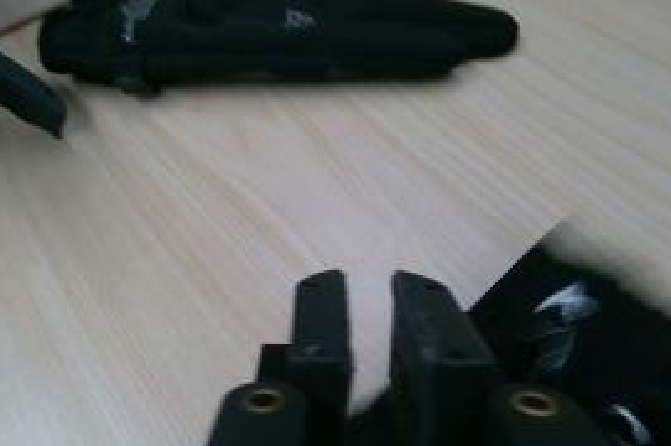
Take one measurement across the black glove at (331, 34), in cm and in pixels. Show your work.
Physical size ≈ 21.7 cm
Edge pixels: (40, 34), (516, 34)
Size in pixels = 516 - 40 = 476 px
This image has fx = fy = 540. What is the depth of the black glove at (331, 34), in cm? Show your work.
Distance = focal length · physical size / size in pixels = 540 · 21.7 / 476 = 24.6 cm
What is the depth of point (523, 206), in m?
0.201
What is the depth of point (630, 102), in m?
0.221
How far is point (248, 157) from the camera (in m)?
0.229
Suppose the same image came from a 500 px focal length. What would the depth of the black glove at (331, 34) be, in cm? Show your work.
Distance = focal length · physical size / size in pixels = 500 · 21.7 / 476 = 22.8 cm
